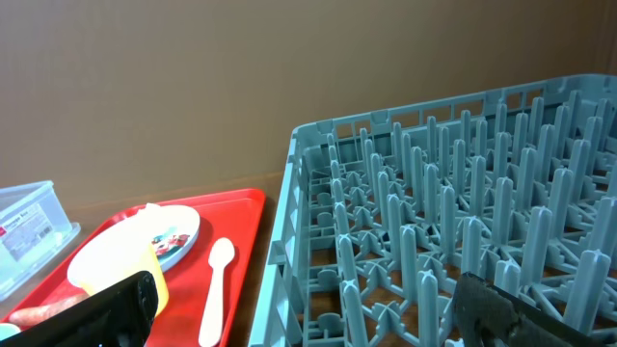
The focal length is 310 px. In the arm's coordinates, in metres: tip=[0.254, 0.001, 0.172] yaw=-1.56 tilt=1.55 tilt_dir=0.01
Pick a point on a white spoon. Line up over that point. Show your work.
White spoon: pixel (222, 253)
Going straight down, the gripper lands: below the image
Error right in the image ≈ -0.147 m
Error up in the image ≈ 0.255 m
Image right, in the arm's axes = (cos(yaw), sin(yaw)) = (cos(-1.56), sin(-1.56)) = (0.011, -1.000)
Image up, in the arm's axes = (-sin(yaw), cos(yaw)) = (1.000, 0.011)
Move = error right × image right + error up × image up = -0.147 × (0.011, -1.000) + 0.255 × (1.000, 0.011) = (0.253, 0.150) m
New position = tip + move = (0.254, 0.001) + (0.253, 0.150) = (0.507, 0.151) m
Distance to move = √(0.253² + 0.150²) = 0.294 m
Already lined up (within 0.02 m)? 0.294 ≥ 0.02, so no
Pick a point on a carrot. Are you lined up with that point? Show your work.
Carrot: pixel (26, 317)
Going straight down, the gripper lands: below the image
Error right in the image ≈ -0.364 m
Error up in the image ≈ 0.181 m
Image right, in the arm's axes = (cos(yaw), sin(yaw)) = (cos(-1.56), sin(-1.56)) = (0.011, -1.000)
Image up, in the arm's axes = (-sin(yaw), cos(yaw)) = (1.000, 0.011)
Move = error right × image right + error up × image up = -0.364 × (0.011, -1.000) + 0.181 × (1.000, 0.011) = (0.177, 0.366) m
New position = tip + move = (0.254, 0.001) + (0.177, 0.366) = (0.431, 0.367) m
Distance to move = √(0.177² + 0.366²) = 0.407 m
Lined up (within 0.02 m)? 0.407 ≥ 0.02, so no
